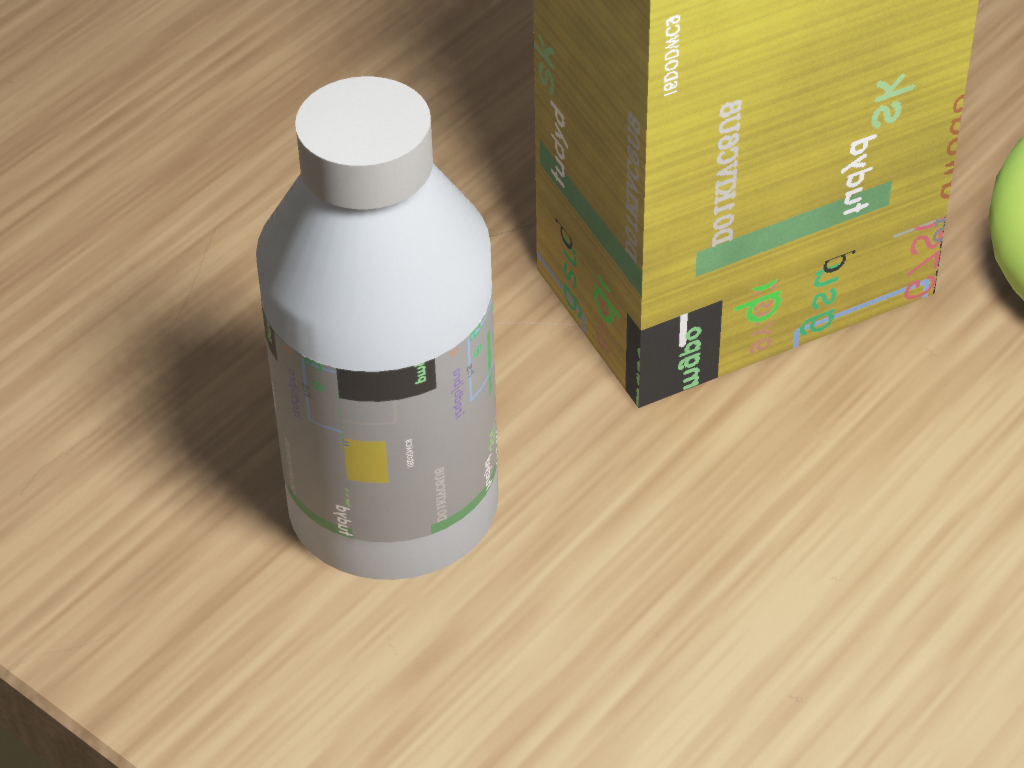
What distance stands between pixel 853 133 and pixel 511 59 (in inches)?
6.52

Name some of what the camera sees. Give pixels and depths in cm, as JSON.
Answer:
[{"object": "bottle", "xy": [380, 339], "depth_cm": 56.6}]

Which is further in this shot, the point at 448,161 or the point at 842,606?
the point at 448,161

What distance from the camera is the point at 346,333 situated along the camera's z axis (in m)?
0.565

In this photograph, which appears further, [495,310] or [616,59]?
[495,310]

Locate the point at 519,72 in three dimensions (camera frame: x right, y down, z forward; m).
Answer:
(0.002, -0.095, 0.764)

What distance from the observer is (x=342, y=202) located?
55.3 cm

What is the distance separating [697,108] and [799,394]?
0.345ft

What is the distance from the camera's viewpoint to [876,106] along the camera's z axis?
0.629m

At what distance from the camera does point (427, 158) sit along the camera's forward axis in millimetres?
556

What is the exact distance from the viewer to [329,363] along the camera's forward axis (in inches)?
22.62

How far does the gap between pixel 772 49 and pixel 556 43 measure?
0.061 m

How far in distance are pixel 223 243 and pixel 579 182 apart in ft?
0.394

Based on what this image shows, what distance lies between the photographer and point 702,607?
0.622 metres

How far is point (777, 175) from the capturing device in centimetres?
62.9

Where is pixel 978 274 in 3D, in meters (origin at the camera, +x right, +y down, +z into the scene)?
(0.131, -0.031, 0.701)

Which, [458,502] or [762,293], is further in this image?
[762,293]

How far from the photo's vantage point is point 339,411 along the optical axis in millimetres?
586
